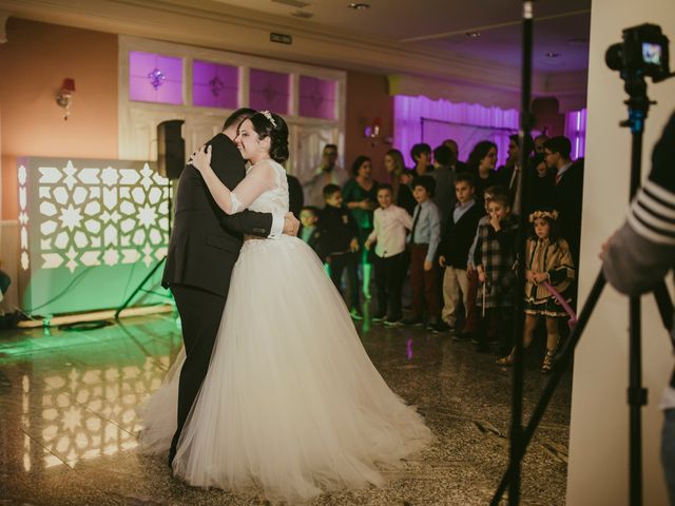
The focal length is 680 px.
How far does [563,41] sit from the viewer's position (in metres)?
8.71

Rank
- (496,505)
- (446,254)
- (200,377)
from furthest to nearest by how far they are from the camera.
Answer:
(446,254)
(200,377)
(496,505)

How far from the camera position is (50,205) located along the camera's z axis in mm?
6039

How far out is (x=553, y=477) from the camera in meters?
2.98

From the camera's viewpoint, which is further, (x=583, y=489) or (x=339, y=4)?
(x=339, y=4)

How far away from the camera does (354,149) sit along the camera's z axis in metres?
9.12

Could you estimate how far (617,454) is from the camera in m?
2.23

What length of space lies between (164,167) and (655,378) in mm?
4843

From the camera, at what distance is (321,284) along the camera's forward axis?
315 centimetres

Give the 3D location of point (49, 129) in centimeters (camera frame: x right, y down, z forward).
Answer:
(-270, -116, 638)

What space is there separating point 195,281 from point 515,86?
921 centimetres

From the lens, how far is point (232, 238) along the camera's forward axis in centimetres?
297

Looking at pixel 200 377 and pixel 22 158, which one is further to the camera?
pixel 22 158

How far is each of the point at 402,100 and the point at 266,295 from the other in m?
7.21

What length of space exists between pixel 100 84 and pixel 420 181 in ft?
10.8

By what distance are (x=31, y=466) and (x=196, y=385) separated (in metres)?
0.86

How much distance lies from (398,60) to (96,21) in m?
3.98

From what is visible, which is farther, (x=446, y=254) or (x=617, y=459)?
(x=446, y=254)

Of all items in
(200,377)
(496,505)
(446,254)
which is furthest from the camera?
(446,254)

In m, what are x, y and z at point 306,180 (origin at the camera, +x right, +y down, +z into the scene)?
(-0.39, -0.91, 8.62)

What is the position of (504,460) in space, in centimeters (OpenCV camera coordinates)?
(77, 96, 315)

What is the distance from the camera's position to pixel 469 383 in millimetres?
4398

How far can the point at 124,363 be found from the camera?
4.84m
